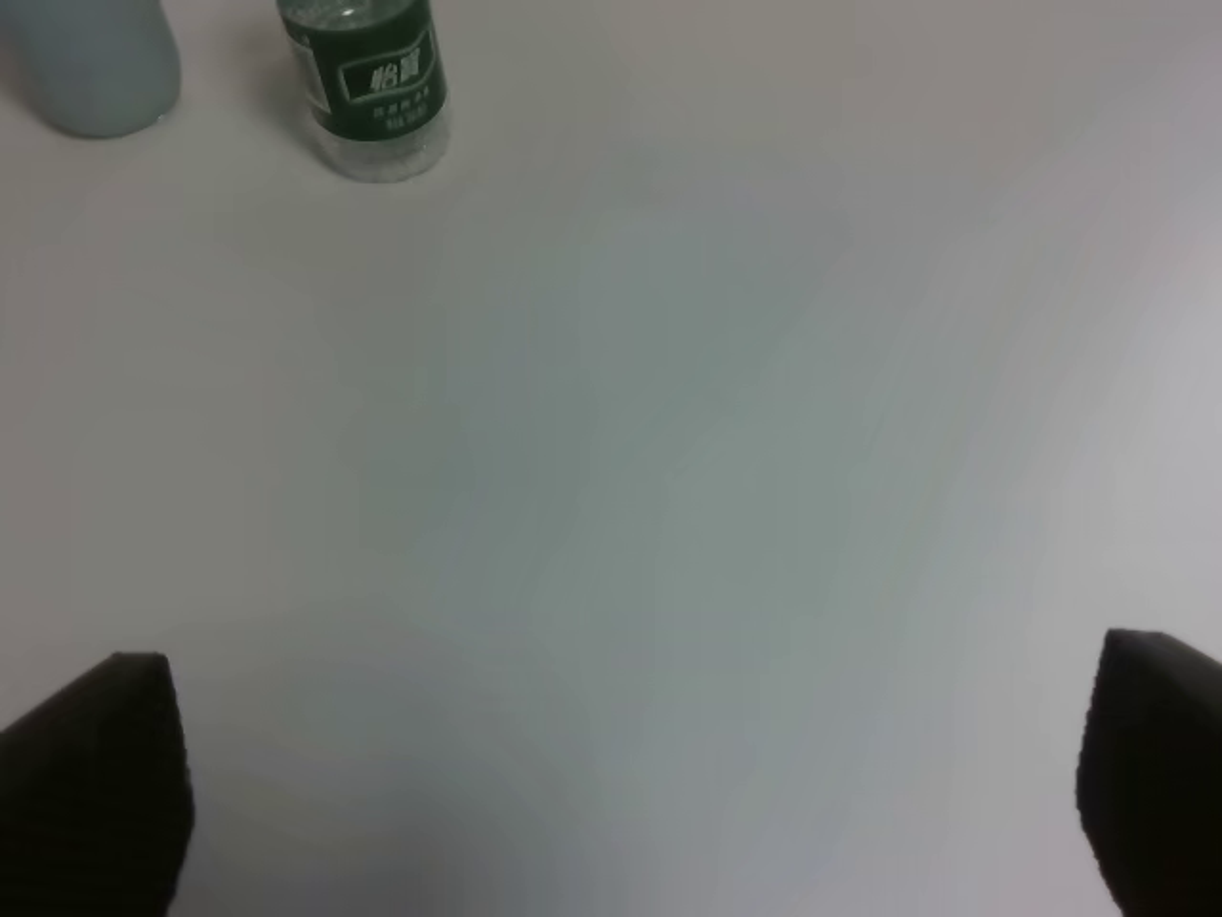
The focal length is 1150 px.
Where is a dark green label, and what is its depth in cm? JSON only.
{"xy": [375, 81], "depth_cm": 44.9}
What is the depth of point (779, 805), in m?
0.331
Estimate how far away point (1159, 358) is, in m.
0.425
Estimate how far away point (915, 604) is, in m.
0.368
